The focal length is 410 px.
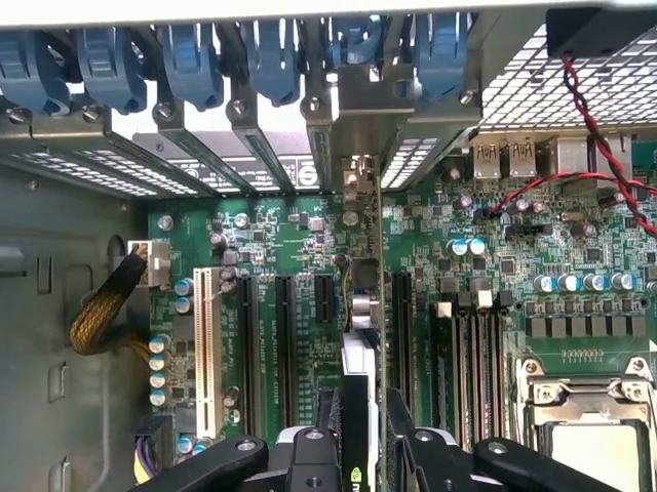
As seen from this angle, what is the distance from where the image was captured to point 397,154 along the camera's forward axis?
0.466 ft

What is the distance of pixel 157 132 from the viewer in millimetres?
112

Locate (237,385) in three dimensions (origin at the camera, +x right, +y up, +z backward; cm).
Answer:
(-4.8, -7.2, -21.5)

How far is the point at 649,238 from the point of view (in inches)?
8.40

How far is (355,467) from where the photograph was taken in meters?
0.133

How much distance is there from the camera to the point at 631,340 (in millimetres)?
212

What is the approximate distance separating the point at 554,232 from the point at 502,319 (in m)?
0.055

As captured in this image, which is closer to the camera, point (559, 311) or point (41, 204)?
point (41, 204)

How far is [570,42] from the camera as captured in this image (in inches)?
3.34

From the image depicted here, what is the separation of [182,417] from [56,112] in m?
0.164

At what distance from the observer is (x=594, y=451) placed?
0.204 meters

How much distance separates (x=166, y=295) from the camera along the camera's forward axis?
21.8 cm

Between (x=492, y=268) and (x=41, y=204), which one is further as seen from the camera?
(x=492, y=268)

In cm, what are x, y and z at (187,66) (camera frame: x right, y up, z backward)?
(-3.3, 4.4, -9.4)

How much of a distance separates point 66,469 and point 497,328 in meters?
0.205

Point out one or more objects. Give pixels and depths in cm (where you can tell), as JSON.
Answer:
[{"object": "green motherboard", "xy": [493, 256], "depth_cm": 21.5}, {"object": "CPU socket", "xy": [596, 441], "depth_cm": 20.5}, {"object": "gpu", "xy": [359, 338]}]

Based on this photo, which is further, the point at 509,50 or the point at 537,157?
the point at 537,157

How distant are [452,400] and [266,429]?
0.099m
